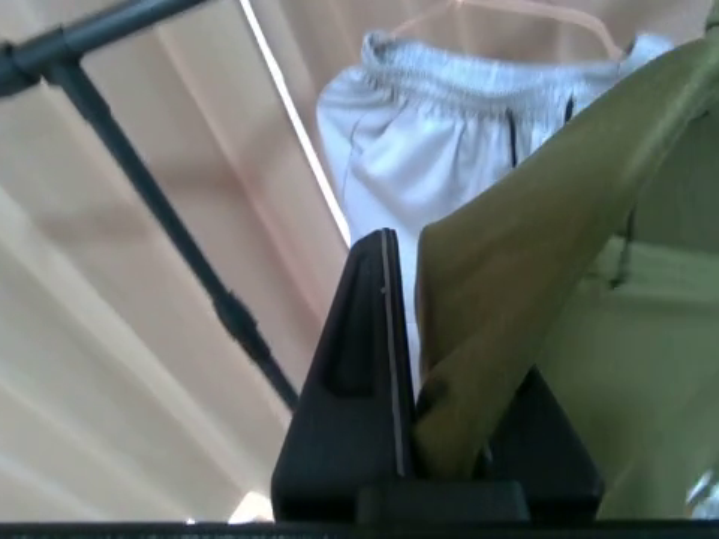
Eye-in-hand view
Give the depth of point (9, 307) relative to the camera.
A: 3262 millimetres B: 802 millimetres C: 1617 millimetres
B
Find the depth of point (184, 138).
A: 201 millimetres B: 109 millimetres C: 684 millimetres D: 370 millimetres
C
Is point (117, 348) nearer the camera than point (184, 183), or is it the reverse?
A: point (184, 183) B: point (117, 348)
A
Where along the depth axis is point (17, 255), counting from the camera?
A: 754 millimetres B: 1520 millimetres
A
